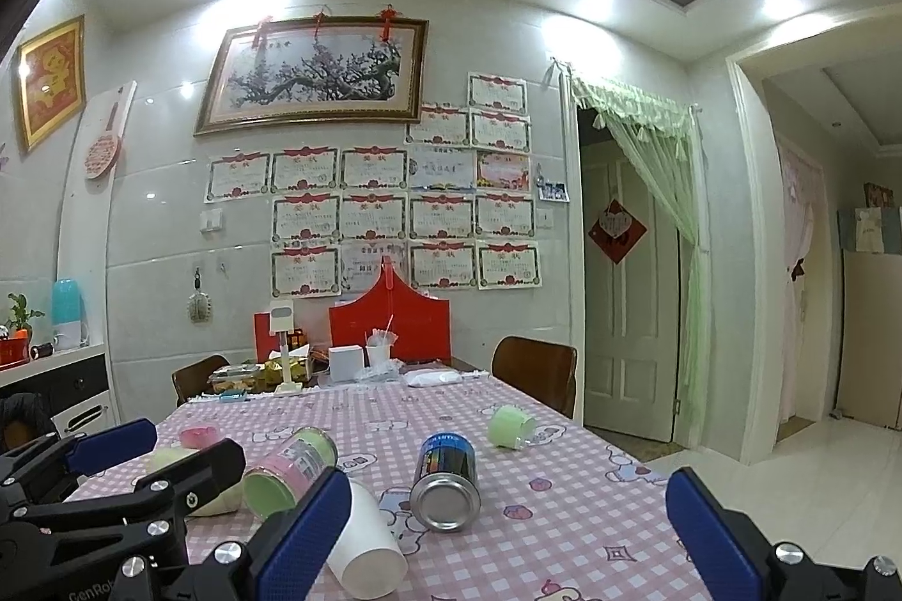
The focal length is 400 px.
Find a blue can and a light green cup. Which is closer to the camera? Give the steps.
Blue can: at (443, 496), depth ≈ 33.3 cm
Light green cup: at (510, 427), depth ≈ 53.1 cm
Depths: 33.3 < 53.1
Answer: blue can
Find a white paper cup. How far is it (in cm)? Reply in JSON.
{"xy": [368, 566], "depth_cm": 23.9}
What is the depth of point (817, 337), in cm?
234.5
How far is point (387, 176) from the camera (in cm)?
137.7
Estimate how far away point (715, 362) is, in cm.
209.8
